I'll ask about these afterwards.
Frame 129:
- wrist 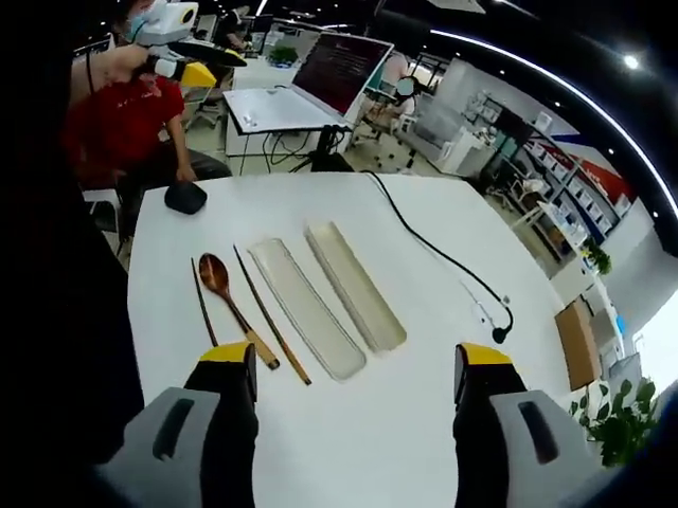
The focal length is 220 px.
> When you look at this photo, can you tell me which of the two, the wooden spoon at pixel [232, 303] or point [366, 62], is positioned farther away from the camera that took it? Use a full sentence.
From the camera's viewpoint, the farther of the wooden spoon at pixel [232, 303] and point [366, 62] is point [366, 62].
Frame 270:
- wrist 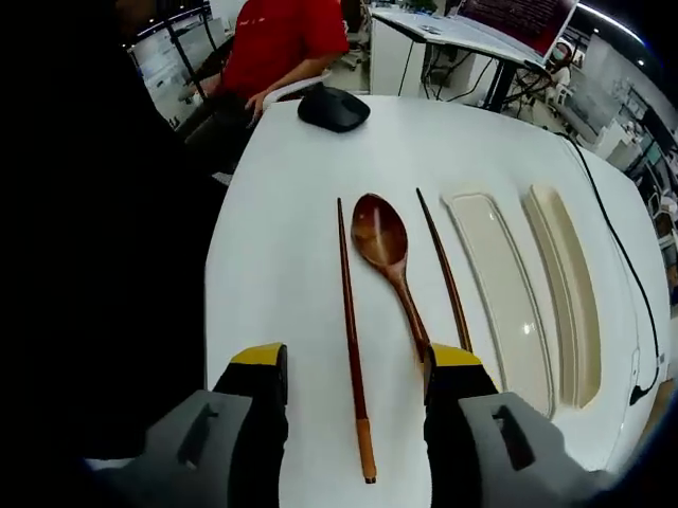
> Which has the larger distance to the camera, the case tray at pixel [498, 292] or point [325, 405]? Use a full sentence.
Between the case tray at pixel [498, 292] and point [325, 405], the object deeper in the scene is the case tray at pixel [498, 292].
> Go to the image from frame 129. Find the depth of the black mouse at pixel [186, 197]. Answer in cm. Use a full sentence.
From where the picture was taken, the black mouse at pixel [186, 197] is about 31.8 centimetres away.
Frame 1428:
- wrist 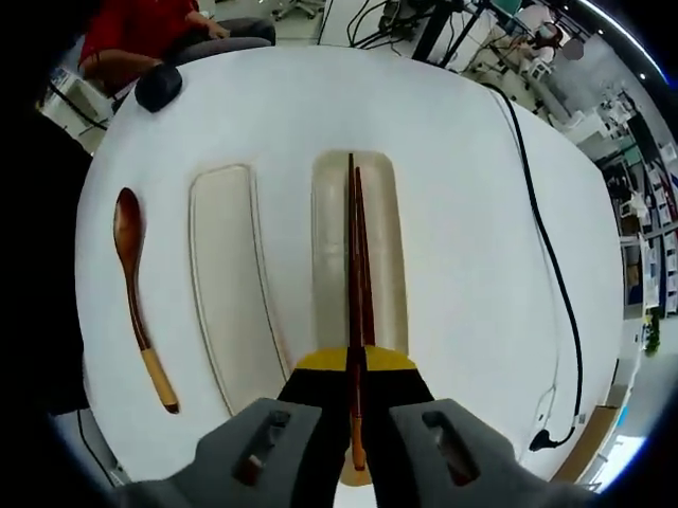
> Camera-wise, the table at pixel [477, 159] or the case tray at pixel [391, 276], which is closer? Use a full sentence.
In the depth comparison of the table at pixel [477, 159] and the case tray at pixel [391, 276], the closer one is the case tray.
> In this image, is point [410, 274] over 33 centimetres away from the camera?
No.
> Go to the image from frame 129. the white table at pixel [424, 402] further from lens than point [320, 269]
No.
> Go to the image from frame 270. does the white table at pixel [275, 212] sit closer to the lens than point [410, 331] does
No.
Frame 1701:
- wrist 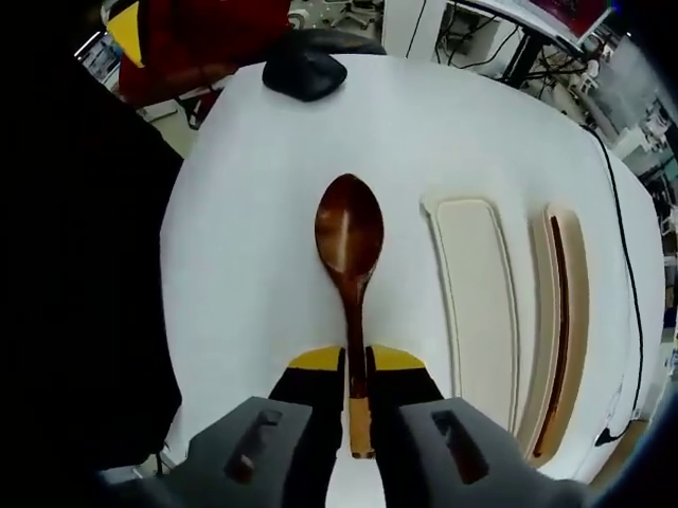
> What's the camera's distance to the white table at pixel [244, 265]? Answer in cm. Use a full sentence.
Seen from the camera, the white table at pixel [244, 265] lies at a depth of 13.5 centimetres.
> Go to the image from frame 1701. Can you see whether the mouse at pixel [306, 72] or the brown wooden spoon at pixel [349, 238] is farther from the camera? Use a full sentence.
Between the mouse at pixel [306, 72] and the brown wooden spoon at pixel [349, 238], the greater distance from the camera belongs to the mouse.
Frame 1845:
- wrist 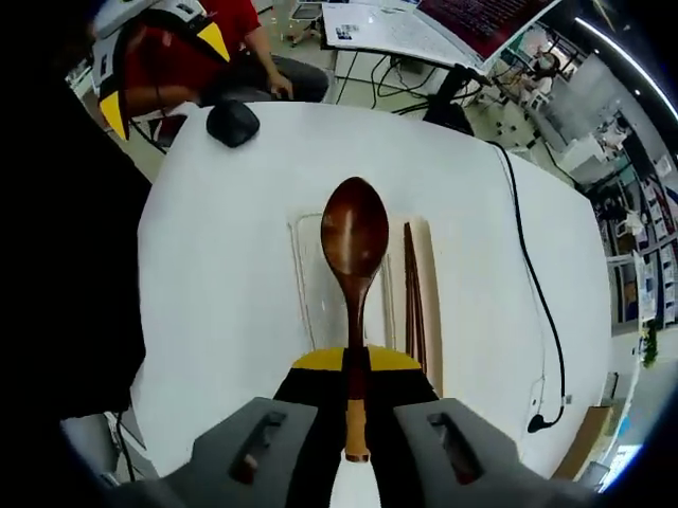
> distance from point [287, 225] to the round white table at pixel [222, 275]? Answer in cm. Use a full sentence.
Measured point to point, point [287, 225] and the round white table at pixel [222, 275] are 8.6 centimetres apart.
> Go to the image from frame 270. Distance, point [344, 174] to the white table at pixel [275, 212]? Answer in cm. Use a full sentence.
The real-world distance between point [344, 174] and the white table at pixel [275, 212] is approximately 7.5 centimetres.
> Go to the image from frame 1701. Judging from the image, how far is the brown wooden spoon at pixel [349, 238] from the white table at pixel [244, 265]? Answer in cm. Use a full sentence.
The distance of the brown wooden spoon at pixel [349, 238] from the white table at pixel [244, 265] is about 7.1 centimetres.
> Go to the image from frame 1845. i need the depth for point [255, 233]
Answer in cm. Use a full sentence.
Point [255, 233] appears at a camera distance of 21.9 centimetres.
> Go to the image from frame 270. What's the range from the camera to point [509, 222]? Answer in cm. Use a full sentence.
The depth at point [509, 222] is 18.0 centimetres.
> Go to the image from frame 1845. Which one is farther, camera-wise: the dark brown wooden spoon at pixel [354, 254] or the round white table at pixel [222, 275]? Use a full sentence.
Looking at the dark brown wooden spoon at pixel [354, 254] and the round white table at pixel [222, 275], the one further back is the round white table.
